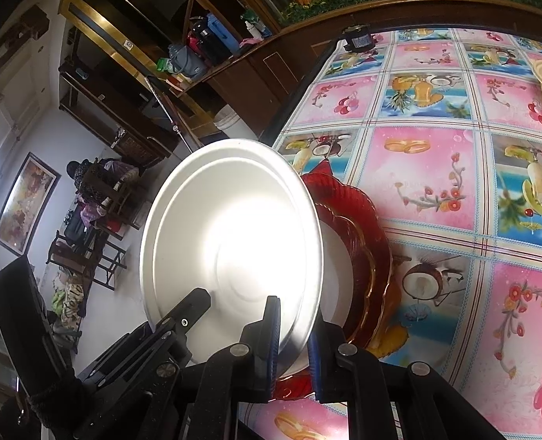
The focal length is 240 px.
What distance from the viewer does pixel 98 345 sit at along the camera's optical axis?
213.1cm

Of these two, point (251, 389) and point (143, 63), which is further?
point (143, 63)

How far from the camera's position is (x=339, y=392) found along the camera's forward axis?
0.06 metres

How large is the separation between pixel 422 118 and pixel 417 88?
78 mm

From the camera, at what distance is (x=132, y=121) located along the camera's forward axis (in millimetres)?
2947

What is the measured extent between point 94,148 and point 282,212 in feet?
17.07

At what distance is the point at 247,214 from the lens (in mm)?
177

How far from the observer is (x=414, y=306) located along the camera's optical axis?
0.488 feet

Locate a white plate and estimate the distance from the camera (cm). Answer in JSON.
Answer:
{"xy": [340, 280], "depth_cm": 13.8}

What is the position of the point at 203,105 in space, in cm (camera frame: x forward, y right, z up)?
(189.2, -60.2, 100.5)

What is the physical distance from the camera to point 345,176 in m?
0.25

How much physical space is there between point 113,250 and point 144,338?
334.6 cm

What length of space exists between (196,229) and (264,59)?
1.40 metres

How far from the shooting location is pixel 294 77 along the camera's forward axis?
1316 mm

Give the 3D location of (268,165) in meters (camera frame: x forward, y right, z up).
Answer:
(0.124, -0.002, 0.028)

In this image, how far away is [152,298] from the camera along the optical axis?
16.3 centimetres

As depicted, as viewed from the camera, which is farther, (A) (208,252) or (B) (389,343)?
(A) (208,252)

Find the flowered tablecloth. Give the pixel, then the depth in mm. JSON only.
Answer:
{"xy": [459, 175], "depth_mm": 173}

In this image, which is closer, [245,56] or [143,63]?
[245,56]
